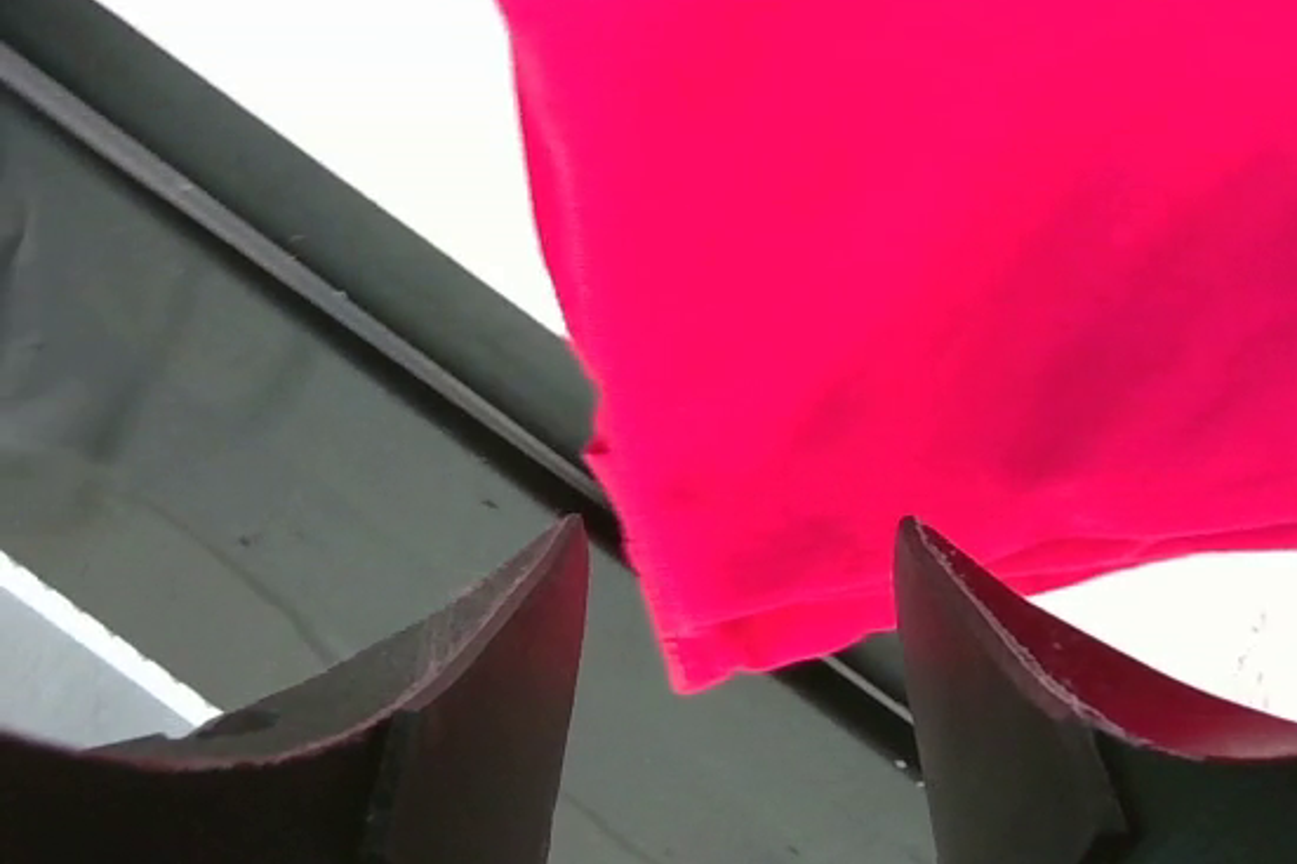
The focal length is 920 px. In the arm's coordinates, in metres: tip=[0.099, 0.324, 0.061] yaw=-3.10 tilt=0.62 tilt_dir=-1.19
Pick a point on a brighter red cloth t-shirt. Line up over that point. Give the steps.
Brighter red cloth t-shirt: pixel (1039, 203)
Spot straight below the gripper: (777, 479)
Gap right in the image ≈ 0.045 m
Gap up in the image ≈ 0.053 m
Image right, in the arm's axes = (cos(yaw), sin(yaw)) = (cos(-3.10), sin(-3.10)) = (-0.999, -0.042)
Image up, in the arm's axes = (-sin(yaw), cos(yaw)) = (0.042, -0.999)
Move = gap right × image right + gap up × image up = 0.045 × (-0.999, -0.042) + 0.053 × (0.042, -0.999) = (-0.043, -0.055) m
New position = tip + move = (0.099, 0.324) + (-0.043, -0.055) = (0.056, 0.269) m
Distance to move = √((-0.043)² + (-0.055)²) = 0.070 m
Lined up before the move (within 0.02 m)? 0.070 ≥ 0.02, so no
